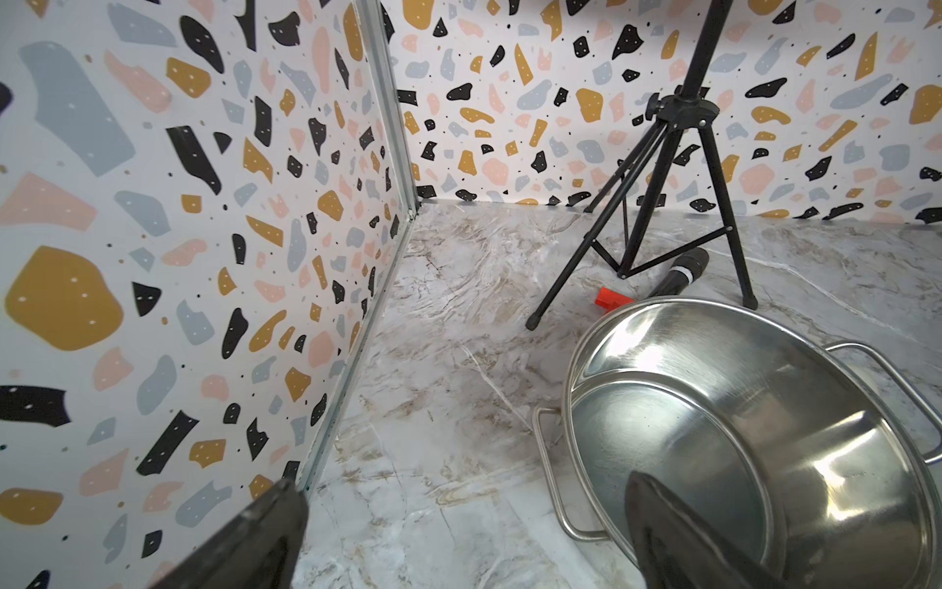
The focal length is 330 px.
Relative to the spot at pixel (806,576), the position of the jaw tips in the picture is higher.
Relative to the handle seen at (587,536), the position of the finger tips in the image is higher.
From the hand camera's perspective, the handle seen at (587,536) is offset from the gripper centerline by 162mm down.
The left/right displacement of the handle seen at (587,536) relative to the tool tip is 89mm right.
